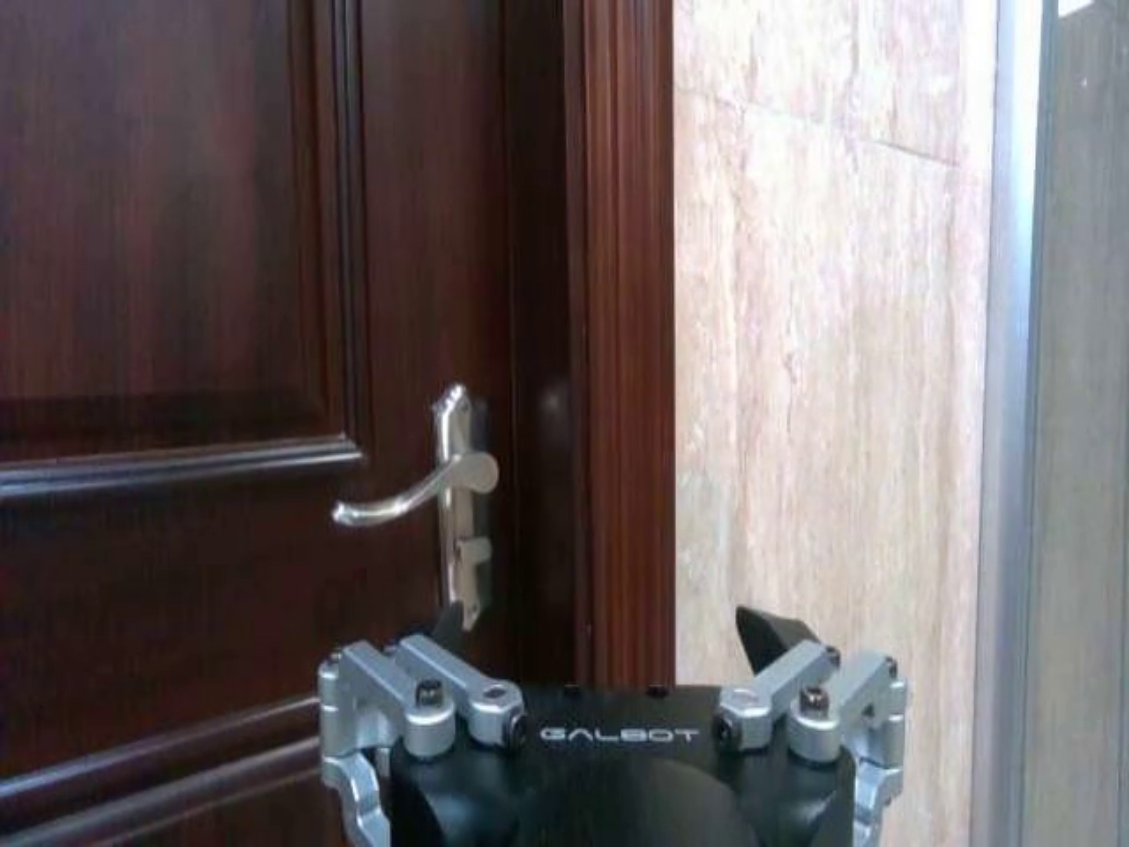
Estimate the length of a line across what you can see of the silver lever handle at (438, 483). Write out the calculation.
Actual size ≈ 11.5 cm
Edge pixels: (334, 514), (497, 466)
Apparent size = √((497 − 334)² + (514 − 466)²) = 170 px
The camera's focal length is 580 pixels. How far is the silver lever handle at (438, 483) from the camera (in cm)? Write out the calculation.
Distance = focal length × actual size / apparent size = 580 × 11.5 / 170 = 39.2 cm
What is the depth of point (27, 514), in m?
0.328
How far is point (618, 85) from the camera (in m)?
0.390
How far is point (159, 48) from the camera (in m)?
0.349
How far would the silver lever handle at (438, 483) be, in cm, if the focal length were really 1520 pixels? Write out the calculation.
Distance = focal length × actual size / apparent size = 1520 × 11.5 / 170 = 102.8 cm
